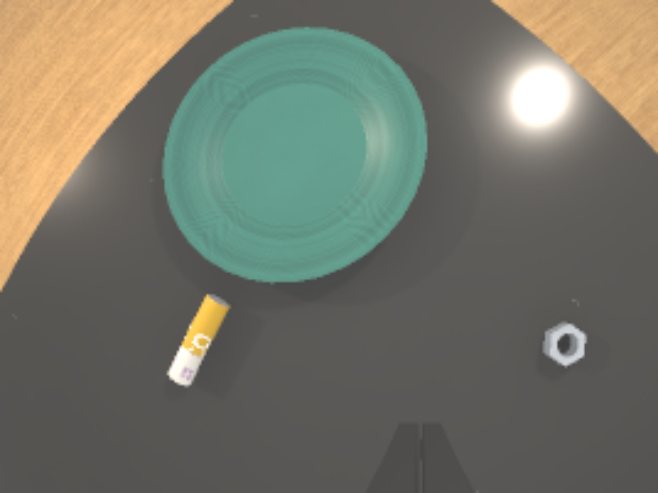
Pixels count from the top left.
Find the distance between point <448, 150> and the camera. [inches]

11.5 inches.

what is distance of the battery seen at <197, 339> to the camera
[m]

0.284 meters.

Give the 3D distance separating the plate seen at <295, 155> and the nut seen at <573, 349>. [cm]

23.6 centimeters.

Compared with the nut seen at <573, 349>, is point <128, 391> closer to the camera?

No.

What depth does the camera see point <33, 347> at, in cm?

32.8 centimeters.

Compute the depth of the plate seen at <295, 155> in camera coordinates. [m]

0.303 meters.

